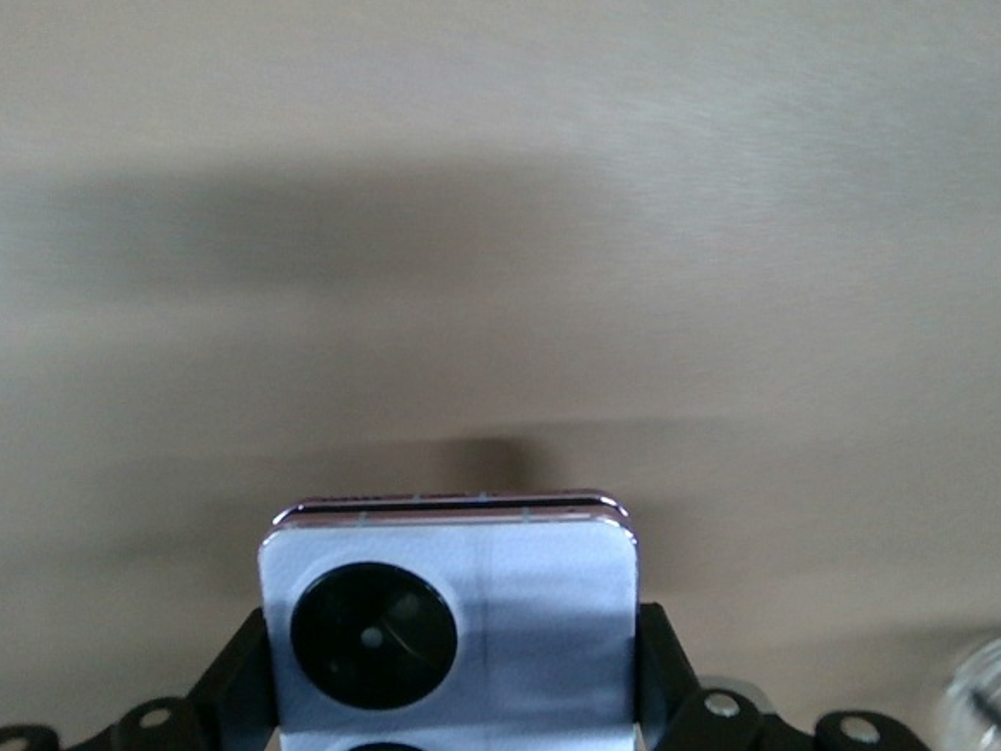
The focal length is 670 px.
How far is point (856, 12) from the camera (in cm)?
15.2
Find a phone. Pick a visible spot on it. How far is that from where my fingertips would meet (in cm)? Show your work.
Where the fingertips would meet: at (459, 624), depth ≈ 16.4 cm
Phone: at (454, 632), depth ≈ 13.1 cm
Forward = object depth - fingertip depth = 13.1 - 16.4 = -3.3 cm
Right of the fingertips ≈ 0.1 cm
Down from the fingertips ≈ -1.0 cm
Distance = √(forward² + right² + down²) = √((-3.3)² + 0.1² + (-1.0)²) = 3.4 cm
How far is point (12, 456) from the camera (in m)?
0.183
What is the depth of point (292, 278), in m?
0.169
